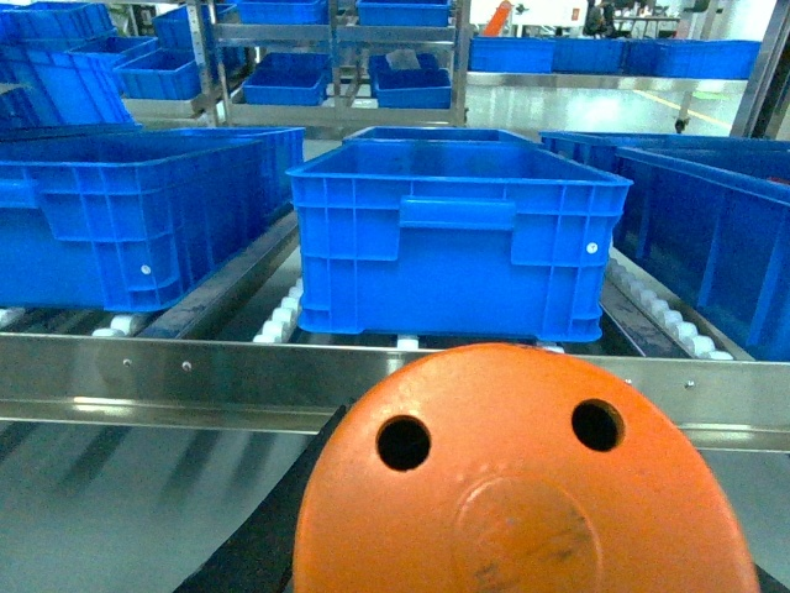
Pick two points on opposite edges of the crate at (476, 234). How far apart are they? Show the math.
Real size ≈ 28.5 cm
Endpoints: (301, 228), (611, 239)
Size in pixels = √((611 − 301)² + (239 − 228)²) = 310 px
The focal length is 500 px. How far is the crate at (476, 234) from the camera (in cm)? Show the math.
Distance from the camera = focal length × real size ÷ size in pixels = 500 × 28.5 ÷ 310 = 46.0 cm
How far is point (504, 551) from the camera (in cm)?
6.5
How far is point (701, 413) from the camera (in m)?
0.465
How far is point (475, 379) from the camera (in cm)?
7.9
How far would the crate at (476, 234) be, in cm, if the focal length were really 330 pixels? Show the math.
Distance from the camera = focal length × real size ÷ size in pixels = 330 × 28.5 ÷ 310 = 30.3 cm
